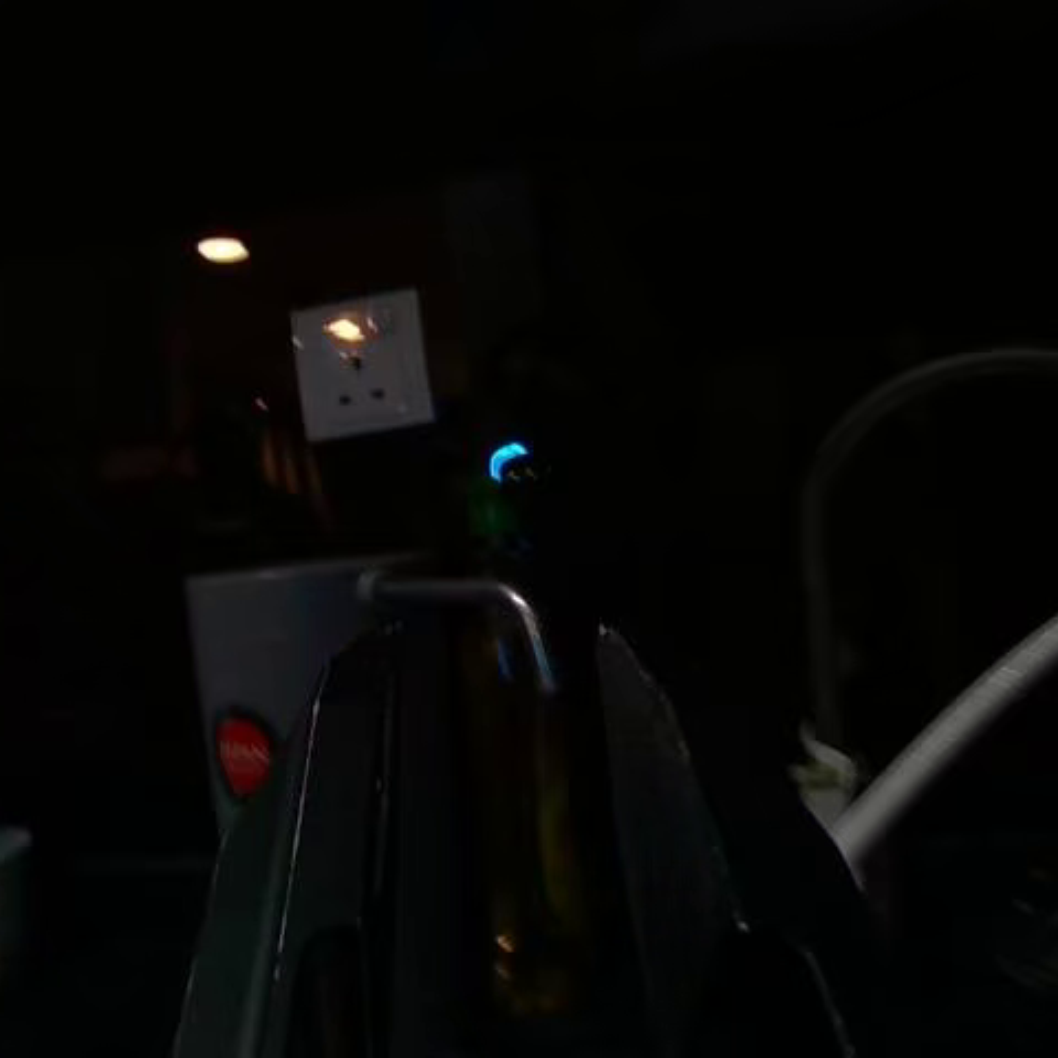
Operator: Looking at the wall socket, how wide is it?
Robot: 0.082 m
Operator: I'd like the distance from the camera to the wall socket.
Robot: 0.539 m
